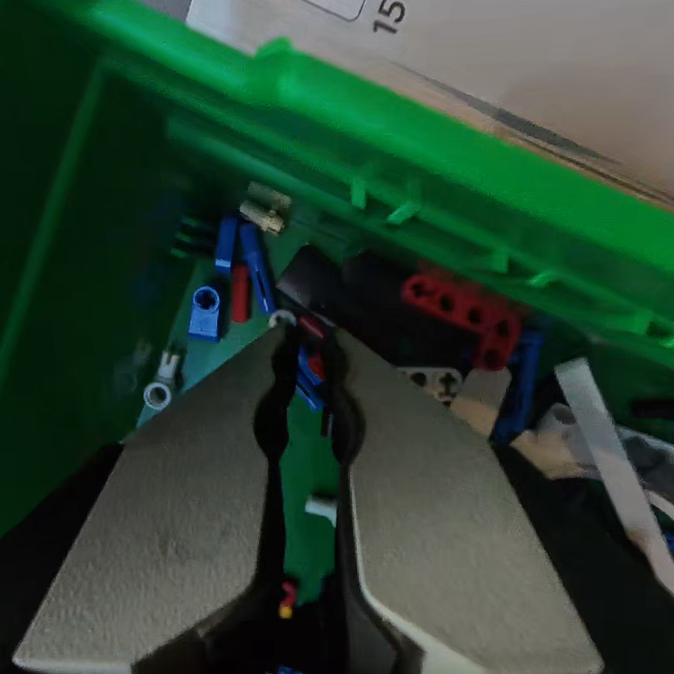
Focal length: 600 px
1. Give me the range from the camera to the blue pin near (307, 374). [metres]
0.130
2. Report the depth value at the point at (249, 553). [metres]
0.074
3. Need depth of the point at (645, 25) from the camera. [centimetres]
14.7
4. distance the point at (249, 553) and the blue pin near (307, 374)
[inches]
2.3
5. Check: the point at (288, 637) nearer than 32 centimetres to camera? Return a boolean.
true
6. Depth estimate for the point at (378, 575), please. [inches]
2.8
